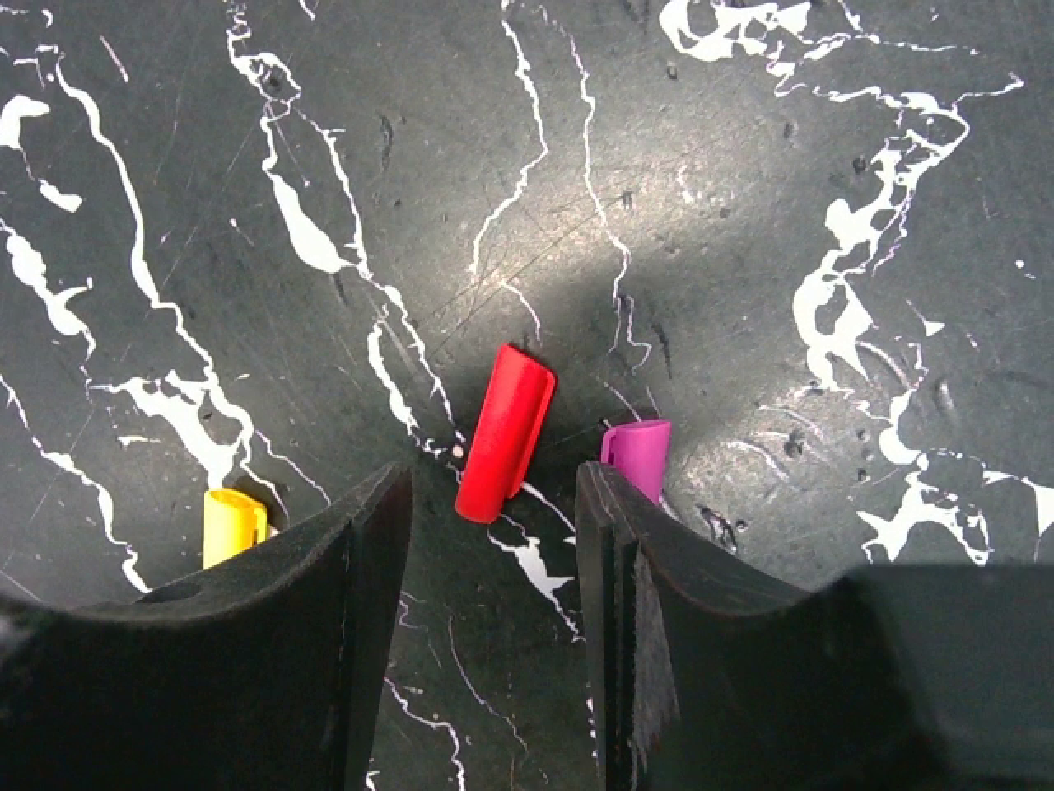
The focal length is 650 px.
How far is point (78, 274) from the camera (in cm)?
16.3
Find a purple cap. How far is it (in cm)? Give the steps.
Pixel: (641, 457)
Endpoints: (599, 454), (666, 462)
Size in the image = √((666 − 599)² + (462 − 454)²) = 67 px
Actual size ≈ 1.6 cm
Distance = focal length × actual size ÷ size in the image = 650 × 1.6 ÷ 67 = 15.5 cm
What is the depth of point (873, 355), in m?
0.15
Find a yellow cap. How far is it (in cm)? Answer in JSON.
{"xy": [233, 524], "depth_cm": 15.9}
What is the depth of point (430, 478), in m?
0.16
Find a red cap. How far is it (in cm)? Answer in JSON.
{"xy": [506, 432], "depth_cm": 15.0}
